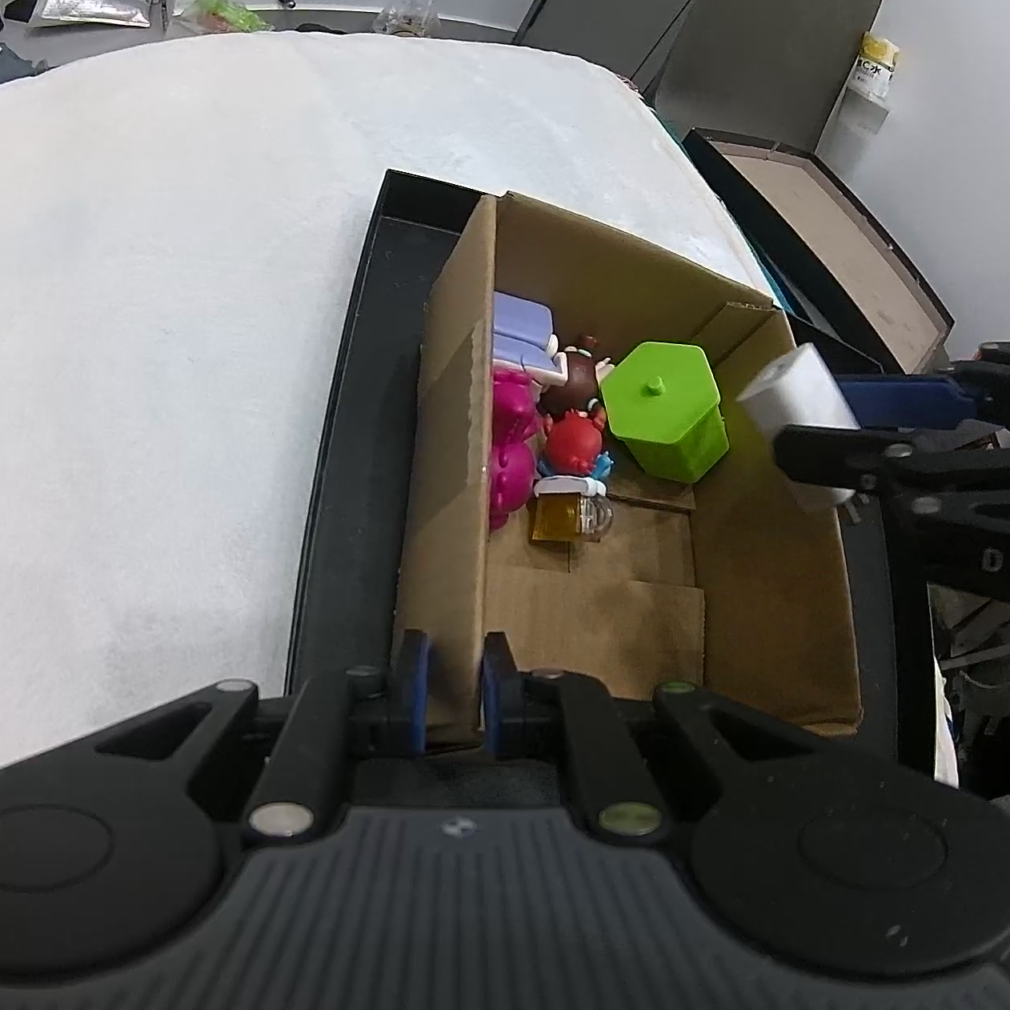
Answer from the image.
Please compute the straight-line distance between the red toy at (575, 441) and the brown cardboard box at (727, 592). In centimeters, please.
10.6 cm.
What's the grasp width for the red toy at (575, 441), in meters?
0.026 m.
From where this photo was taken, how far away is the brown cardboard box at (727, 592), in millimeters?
267 mm.
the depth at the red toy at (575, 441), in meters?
0.263 m.
